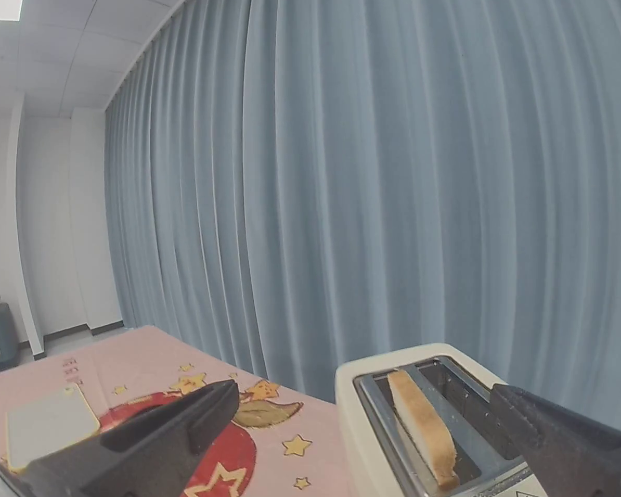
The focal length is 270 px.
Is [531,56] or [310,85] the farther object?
[310,85]

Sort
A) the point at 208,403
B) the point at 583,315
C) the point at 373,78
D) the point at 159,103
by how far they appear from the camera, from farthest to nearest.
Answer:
the point at 159,103
the point at 373,78
the point at 583,315
the point at 208,403

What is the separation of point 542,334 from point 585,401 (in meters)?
0.285

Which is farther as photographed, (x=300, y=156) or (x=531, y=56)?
(x=300, y=156)

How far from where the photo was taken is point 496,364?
24.83 inches

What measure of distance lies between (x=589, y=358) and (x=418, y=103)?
910 millimetres

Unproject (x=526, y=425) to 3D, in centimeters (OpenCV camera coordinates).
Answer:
(6.4, 5.6, 5.6)

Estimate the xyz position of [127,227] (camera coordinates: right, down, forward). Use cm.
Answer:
(-184.9, -20.9, 252.2)

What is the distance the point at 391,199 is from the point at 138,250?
243.7cm

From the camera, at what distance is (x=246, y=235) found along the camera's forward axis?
1.187 m

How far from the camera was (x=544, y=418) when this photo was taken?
0.166 ft

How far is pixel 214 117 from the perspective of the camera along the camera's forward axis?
1.313 metres

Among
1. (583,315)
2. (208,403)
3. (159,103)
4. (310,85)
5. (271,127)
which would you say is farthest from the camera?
(159,103)

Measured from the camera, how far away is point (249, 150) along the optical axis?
1.145 meters

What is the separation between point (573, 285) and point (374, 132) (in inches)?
28.91

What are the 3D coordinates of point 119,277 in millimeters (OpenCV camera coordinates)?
(-2329, 333, 3006)

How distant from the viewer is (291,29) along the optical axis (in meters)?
0.975

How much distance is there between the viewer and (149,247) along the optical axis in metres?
2.156

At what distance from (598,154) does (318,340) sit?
1146 millimetres

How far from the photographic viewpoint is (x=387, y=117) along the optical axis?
2.511 ft

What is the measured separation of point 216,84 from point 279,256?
984 mm

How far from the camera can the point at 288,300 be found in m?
1.134

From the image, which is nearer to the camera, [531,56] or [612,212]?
[612,212]
